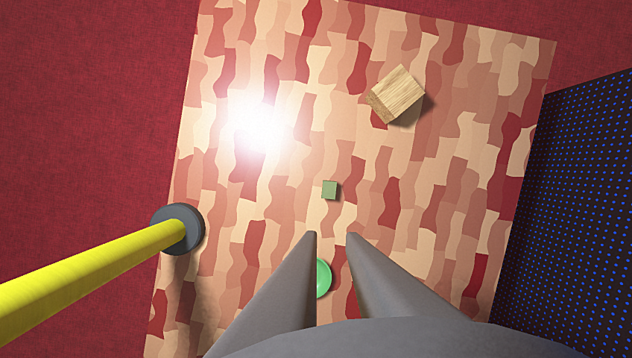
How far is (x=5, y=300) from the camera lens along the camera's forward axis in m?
0.168

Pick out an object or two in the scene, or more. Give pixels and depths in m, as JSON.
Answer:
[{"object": "block", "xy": [329, 189], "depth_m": 0.404}]

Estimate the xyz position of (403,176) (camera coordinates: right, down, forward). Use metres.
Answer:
(0.152, -0.005, 0.424)

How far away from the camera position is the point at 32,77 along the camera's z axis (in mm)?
1165

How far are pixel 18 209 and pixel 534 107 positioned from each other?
6.614 feet

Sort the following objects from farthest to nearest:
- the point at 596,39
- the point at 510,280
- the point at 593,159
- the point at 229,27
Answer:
1. the point at 596,39
2. the point at 510,280
3. the point at 593,159
4. the point at 229,27

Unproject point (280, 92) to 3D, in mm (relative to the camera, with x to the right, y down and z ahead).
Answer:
(-61, -147, 418)

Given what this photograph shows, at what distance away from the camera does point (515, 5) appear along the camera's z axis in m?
1.115

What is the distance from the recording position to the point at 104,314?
4.033 ft

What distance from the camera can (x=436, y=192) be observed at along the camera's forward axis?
1.393 feet

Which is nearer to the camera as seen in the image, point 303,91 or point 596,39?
point 303,91

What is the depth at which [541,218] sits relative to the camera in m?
0.572

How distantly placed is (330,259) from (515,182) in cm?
34.6

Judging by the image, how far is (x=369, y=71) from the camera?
16.31 inches

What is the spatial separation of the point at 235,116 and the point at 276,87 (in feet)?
0.283

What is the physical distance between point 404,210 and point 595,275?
37.7 centimetres

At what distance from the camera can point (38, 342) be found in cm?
124.3

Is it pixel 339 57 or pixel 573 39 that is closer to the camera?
pixel 339 57
